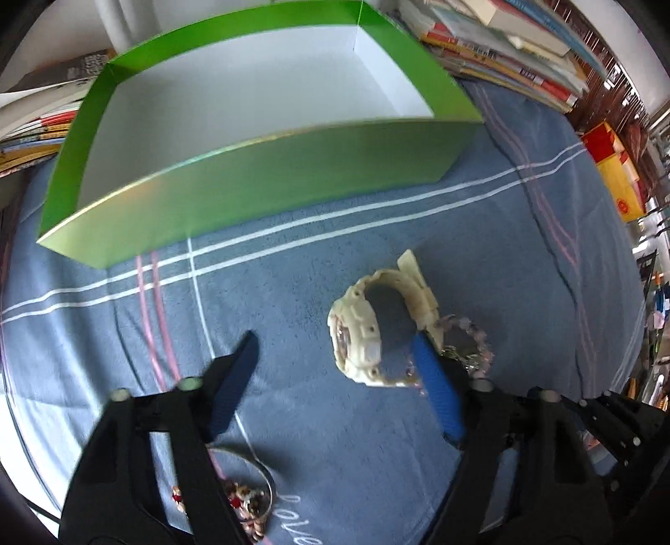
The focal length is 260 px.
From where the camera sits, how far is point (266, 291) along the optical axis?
0.153 metres

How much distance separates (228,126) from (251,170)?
108mm

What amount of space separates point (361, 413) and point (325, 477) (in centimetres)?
5.2

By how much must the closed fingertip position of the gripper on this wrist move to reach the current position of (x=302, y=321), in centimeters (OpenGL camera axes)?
(-1.9, 0.2, -2.0)

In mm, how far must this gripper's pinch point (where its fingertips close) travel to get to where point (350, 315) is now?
21

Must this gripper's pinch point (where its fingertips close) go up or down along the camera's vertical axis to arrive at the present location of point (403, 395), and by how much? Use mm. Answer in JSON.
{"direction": "down", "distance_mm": 46}

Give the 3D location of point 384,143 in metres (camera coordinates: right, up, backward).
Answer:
(0.025, 0.062, -0.118)

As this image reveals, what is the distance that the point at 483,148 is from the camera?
200mm

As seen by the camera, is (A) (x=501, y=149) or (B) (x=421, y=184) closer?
(B) (x=421, y=184)

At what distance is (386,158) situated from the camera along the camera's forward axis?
133 millimetres

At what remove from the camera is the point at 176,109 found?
0.577 ft

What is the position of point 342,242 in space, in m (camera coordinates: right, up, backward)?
(0.005, 0.016, -0.165)

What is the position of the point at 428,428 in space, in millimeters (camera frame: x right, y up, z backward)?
(62, -107, -138)

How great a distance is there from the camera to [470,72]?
20.4 cm

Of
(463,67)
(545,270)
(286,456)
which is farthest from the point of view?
(463,67)

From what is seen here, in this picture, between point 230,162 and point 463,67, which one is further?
point 463,67

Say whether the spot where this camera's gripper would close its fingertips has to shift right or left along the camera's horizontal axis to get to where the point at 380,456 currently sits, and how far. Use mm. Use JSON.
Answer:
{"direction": "right", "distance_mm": 29}

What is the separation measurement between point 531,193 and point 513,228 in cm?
6.0

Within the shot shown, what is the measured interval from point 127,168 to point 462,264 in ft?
0.928

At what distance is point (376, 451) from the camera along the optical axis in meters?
0.132

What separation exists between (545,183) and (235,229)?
308 mm

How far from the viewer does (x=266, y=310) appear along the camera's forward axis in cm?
15.0

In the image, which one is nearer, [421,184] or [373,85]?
[421,184]

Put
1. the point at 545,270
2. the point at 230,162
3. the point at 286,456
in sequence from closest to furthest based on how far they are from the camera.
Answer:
1. the point at 230,162
2. the point at 286,456
3. the point at 545,270

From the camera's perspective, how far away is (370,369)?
11.2 cm

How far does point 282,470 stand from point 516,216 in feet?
0.881

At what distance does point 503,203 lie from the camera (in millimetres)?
187
